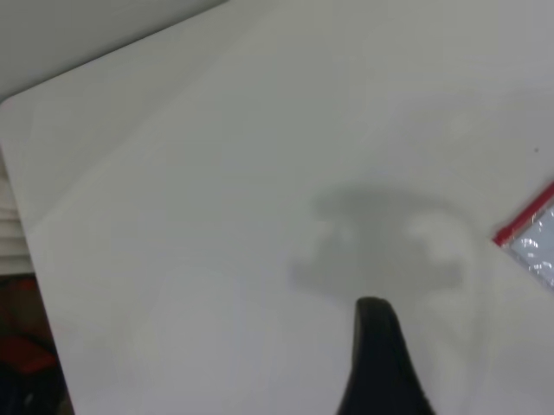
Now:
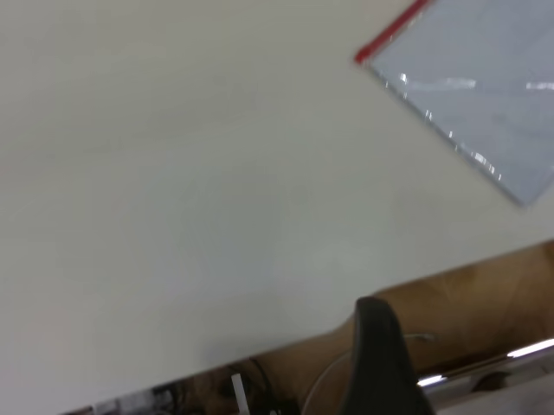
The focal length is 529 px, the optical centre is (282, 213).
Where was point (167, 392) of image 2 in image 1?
out of view
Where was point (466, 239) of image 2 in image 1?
out of view
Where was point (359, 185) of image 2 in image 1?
[501, 381]
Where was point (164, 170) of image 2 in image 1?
[299, 360]
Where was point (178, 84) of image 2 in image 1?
[306, 270]
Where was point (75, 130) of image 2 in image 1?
[215, 319]
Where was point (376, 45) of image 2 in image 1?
[516, 224]
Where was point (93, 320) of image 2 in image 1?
out of view
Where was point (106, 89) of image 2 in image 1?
[239, 277]
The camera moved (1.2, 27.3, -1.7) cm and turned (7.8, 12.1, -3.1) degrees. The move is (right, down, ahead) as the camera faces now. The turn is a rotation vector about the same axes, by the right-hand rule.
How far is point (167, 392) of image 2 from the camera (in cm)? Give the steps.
Match in image 1: out of view, so can't triangulate
Depth by eye ≈ 110.7 cm
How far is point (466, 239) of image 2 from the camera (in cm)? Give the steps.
Match in image 1: out of view, so can't triangulate
Depth by eye ≈ 53.4 cm
